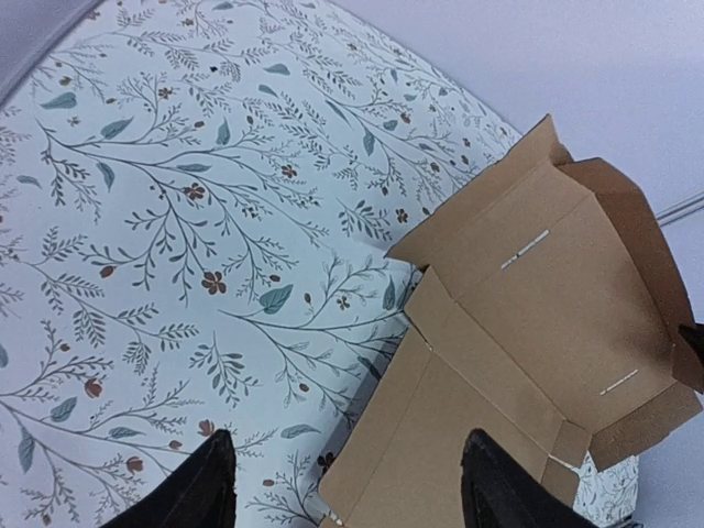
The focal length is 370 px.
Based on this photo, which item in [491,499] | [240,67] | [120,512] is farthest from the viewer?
[240,67]

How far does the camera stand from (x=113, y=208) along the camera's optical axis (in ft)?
0.784

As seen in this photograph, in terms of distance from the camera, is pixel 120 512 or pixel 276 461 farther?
pixel 276 461

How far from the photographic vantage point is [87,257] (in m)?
0.218

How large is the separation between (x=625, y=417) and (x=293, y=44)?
64.6 centimetres

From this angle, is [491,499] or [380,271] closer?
[491,499]

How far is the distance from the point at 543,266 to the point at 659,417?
0.285 metres

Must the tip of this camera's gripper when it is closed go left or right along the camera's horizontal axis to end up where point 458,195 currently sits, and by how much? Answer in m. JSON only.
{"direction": "right", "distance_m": 0.087}

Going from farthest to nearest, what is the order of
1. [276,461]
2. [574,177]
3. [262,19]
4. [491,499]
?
1. [262,19]
2. [574,177]
3. [276,461]
4. [491,499]

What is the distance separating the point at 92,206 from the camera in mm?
230

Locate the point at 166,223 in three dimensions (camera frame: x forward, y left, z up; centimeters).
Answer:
(25.8, 13.6, 2.6)

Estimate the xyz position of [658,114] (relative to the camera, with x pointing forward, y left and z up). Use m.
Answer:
(0.509, -0.590, 0.274)

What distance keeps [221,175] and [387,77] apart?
29.4 centimetres

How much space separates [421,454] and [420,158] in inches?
12.91

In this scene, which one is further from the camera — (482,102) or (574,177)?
(482,102)

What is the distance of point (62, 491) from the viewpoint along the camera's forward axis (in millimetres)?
158

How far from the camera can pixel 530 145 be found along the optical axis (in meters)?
0.258

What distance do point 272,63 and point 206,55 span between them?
7.5 centimetres

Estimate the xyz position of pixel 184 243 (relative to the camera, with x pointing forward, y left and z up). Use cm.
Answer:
(26.1, 12.2, 1.1)

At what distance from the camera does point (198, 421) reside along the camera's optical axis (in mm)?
224

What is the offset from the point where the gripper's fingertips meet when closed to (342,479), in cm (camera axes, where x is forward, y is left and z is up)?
(15.8, 0.5, -11.4)

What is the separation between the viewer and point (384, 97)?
17.61 inches

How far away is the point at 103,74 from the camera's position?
0.856ft

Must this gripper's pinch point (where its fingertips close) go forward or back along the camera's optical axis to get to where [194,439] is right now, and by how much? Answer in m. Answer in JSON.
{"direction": "forward", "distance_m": 0.125}

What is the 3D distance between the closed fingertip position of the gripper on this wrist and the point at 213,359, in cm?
18.1

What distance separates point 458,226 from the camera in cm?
32.5

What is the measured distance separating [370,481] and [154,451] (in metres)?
0.166
